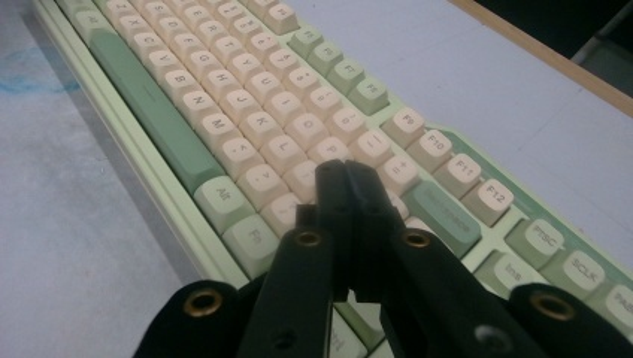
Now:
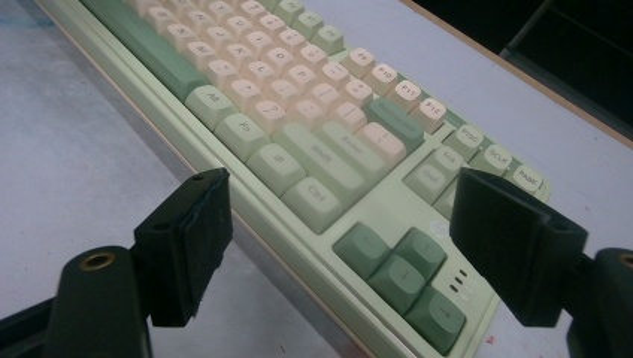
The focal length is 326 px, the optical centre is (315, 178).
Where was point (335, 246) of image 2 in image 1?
out of view
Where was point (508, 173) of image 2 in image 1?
[596, 297]
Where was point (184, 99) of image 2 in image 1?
[192, 194]
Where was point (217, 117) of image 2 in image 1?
[223, 223]
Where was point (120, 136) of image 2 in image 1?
[127, 228]
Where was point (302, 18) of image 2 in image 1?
[339, 69]
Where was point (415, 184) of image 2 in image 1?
hidden
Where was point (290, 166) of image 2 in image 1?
hidden
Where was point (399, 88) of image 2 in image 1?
[452, 165]
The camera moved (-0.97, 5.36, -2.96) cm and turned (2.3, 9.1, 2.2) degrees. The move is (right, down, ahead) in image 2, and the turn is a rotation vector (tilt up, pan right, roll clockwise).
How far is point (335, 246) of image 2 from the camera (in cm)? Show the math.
In image 1: out of view, so can't triangulate
Depth ≈ 13.4 cm
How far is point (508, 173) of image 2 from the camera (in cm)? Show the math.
In image 1: (596, 297)
Lens distortion: small
Corrected for the turn = (596, 297) rotated by (-2.3, -9.1, -2.2) degrees = (523, 289)
Disparity in y = 289 - 173 = 116 px
Pixels from centre = 289 - 178 = 111 px
Depth = (focal length · move down - pixels from centre · move ahead) / disparity = (326 · 5.36 - 111 · (-2.96)) / 116 = (1747.36 - (-328.56)) / 116 = 2075.92 / 116 = 17.9 cm
